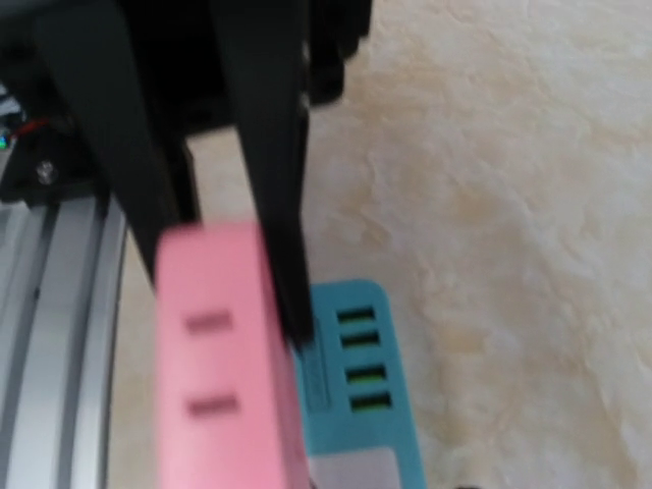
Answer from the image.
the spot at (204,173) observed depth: 10.6 inches
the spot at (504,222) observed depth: 9.2 inches
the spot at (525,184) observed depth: 9.7 inches
